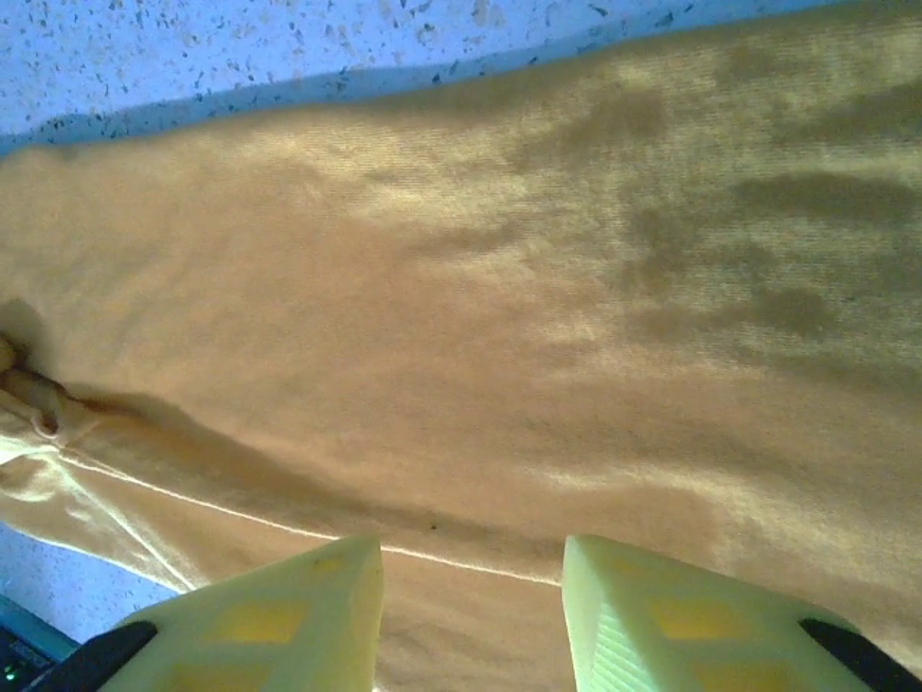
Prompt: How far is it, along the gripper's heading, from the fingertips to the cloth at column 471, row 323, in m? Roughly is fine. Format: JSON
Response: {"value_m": 0.06}

